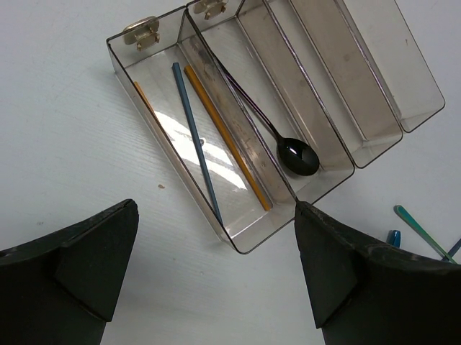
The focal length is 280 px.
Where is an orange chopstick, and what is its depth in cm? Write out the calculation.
Pixel: (191, 75)
Opposite edges: (186, 67), (269, 209)
Size in pixels = sqrt((269 - 186)^2 + (209 - 67)^2) = 164 px
Actual size: about 18.9 cm
Depth = focal length * actual size / size in pixels = 280 * 18.9 / 164 = 32.3 cm
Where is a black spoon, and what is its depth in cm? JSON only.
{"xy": [297, 154], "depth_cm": 32.8}
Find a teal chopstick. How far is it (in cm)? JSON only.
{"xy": [399, 210], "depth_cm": 38.5}
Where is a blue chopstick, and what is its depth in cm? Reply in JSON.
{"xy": [176, 68], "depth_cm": 31.0}
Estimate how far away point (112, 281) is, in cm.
11.7
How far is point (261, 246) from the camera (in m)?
0.334
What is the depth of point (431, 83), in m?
0.340
